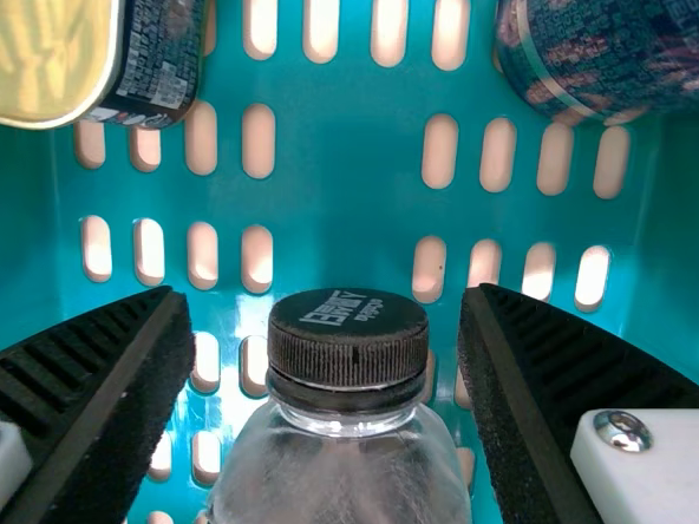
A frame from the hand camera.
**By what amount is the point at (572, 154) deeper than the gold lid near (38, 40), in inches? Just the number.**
1.9

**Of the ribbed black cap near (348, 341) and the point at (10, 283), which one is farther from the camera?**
point at (10, 283)

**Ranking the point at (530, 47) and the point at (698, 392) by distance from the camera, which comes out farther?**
point at (530, 47)

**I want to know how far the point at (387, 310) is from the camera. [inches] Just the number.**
4.5

